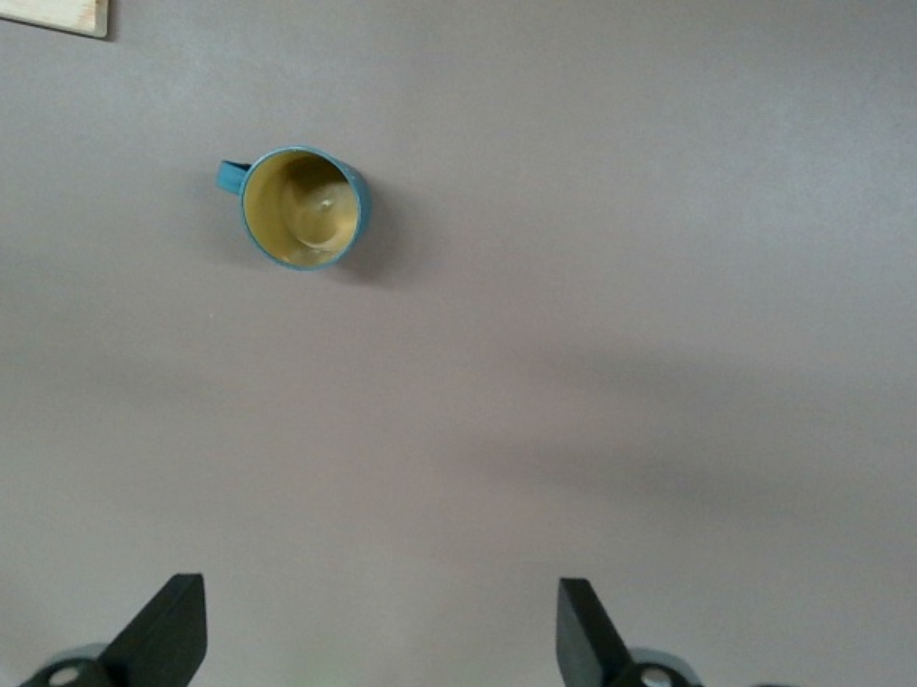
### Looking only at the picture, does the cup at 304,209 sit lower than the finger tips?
No.

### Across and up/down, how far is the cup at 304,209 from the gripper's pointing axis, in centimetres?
You'd move 8.7 cm left and 15.6 cm up.

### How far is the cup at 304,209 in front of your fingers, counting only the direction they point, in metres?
Still 0.350 m.

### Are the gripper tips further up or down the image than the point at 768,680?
In the image, the gripper tips appear further up.

